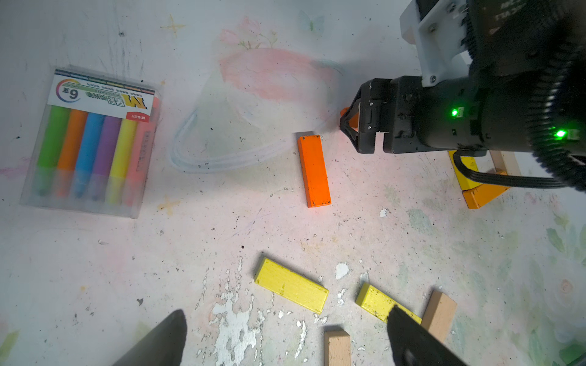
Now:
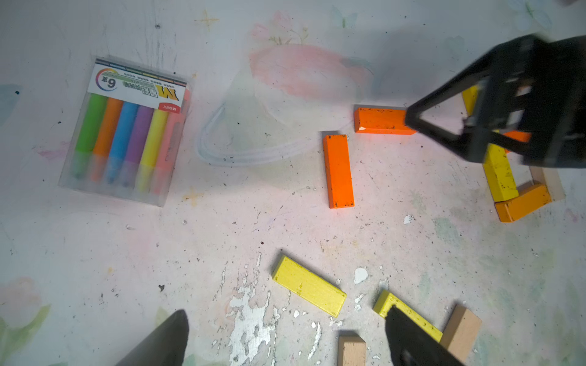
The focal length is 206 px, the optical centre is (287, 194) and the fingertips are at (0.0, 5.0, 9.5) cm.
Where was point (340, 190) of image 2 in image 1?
[317, 189]
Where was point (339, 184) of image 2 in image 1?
[316, 183]
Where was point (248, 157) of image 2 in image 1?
[224, 162]
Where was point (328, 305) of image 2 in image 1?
[311, 302]
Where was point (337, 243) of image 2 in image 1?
[317, 241]
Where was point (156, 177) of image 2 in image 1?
[128, 189]
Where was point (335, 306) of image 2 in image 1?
[318, 302]
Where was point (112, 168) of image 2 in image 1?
[79, 182]
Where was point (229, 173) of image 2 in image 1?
[205, 179]
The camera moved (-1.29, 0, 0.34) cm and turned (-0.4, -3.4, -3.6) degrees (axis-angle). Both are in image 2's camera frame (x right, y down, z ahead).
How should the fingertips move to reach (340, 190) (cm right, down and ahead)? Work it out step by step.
Match in image 1: (317, 189)
Lens distortion: small, but non-square pixels can throw off triangulation
Estimated depth ≈ 25.9 cm
Right of the camera ≈ 6.8 cm
Down from the camera ≈ -0.4 cm
From the fingertips = (right, down, depth) - fingertips = (6.8, -0.4, 25.9) - (0.0, 5.0, 9.5) = (6.8, -5.4, 16.4) cm
Between the fingers? no
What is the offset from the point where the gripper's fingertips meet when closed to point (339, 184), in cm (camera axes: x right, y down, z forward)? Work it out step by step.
Match in image 1: (316, 183)
Lens distortion: small, but non-square pixels can throw off triangulation
Estimated depth ≈ 25.9 cm
Right of the camera ≈ 6.6 cm
Down from the camera ≈ -1.1 cm
From the fingertips = (right, down, depth) - fingertips = (6.6, -1.1, 25.9) - (0.0, 5.0, 9.5) = (6.6, -6.1, 16.4) cm
Between the fingers? no
